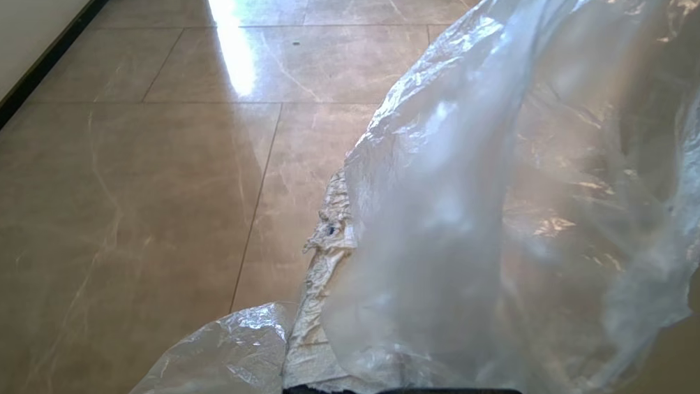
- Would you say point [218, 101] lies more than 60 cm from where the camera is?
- Yes.
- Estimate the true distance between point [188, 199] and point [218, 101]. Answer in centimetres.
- 35.7 cm.
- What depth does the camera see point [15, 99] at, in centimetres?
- 126.0 cm.
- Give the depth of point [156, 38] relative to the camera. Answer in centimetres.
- 148.9 cm.
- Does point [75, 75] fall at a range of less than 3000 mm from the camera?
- Yes.
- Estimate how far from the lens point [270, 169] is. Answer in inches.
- 42.2 in.
